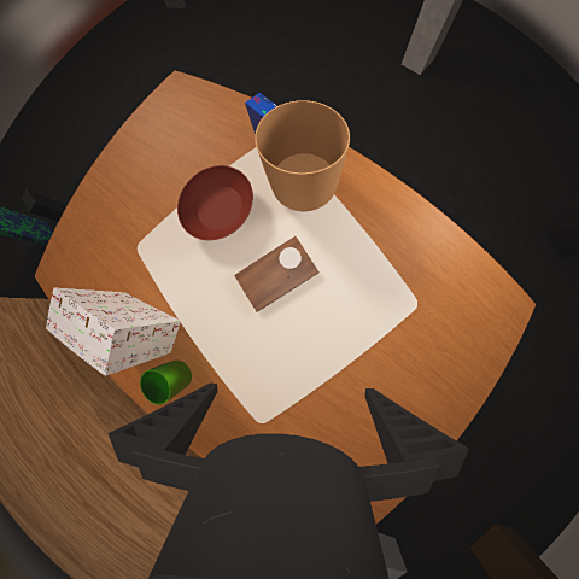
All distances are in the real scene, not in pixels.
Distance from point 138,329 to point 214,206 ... 0.278 m
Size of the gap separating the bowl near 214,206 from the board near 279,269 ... 0.065 m
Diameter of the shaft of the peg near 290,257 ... 0.038 m
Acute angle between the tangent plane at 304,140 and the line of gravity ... 1°
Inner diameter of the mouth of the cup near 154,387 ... 0.061 m
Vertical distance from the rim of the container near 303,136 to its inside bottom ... 0.160 m
